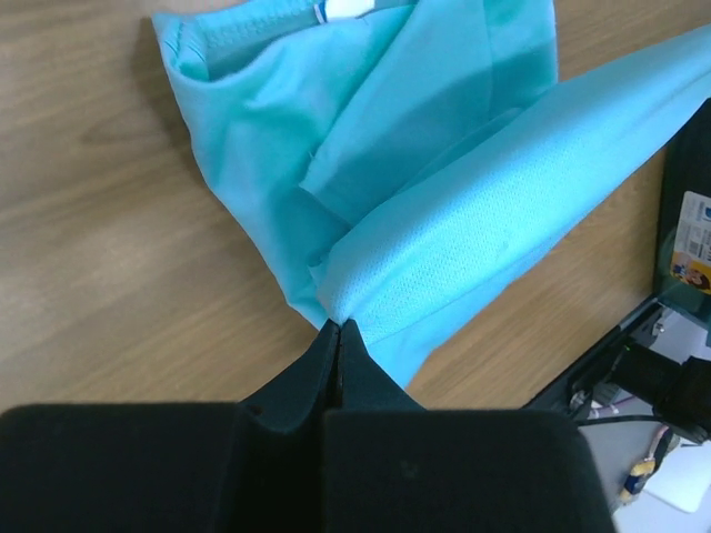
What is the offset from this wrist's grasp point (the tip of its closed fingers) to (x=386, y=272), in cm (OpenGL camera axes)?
(1.5, 1.8, 0.5)

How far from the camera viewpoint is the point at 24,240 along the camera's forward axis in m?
0.171

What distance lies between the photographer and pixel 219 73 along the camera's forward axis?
7.11 inches

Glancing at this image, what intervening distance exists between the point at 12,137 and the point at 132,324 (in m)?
0.092

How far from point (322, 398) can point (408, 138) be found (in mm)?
179

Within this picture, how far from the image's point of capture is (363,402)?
78mm

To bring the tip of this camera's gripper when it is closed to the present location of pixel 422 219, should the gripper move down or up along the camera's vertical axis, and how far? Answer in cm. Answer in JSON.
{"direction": "up", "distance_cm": 3.7}

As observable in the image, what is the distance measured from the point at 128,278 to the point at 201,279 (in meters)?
0.033

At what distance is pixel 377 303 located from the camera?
0.478ft

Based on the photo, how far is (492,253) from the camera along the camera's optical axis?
16.2 centimetres

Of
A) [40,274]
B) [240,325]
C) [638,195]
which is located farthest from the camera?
[638,195]

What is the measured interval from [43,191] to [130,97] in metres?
0.050

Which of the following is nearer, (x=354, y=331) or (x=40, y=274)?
(x=354, y=331)

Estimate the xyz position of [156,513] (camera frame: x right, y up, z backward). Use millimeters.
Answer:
(-14, -16, -29)

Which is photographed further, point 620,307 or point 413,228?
point 620,307

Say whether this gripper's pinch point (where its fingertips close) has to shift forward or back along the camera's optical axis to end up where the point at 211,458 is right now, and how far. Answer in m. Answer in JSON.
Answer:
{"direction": "back", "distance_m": 0.117}

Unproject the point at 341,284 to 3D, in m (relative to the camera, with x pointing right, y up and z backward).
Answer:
(-0.005, -0.004, -0.140)

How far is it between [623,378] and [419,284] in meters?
0.512

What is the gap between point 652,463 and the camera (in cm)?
84.0

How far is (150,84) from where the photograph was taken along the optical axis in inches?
6.87

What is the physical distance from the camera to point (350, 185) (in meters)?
0.222

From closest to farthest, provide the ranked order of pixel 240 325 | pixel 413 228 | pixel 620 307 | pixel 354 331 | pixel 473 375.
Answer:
pixel 354 331
pixel 413 228
pixel 240 325
pixel 473 375
pixel 620 307

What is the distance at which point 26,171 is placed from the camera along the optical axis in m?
0.163

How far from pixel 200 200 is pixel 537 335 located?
1.170 feet

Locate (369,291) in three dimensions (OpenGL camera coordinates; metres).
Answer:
(0.004, -0.006, -0.142)

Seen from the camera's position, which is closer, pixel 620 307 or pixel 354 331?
pixel 354 331

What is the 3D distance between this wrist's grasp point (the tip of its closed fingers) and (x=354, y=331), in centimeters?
2.2
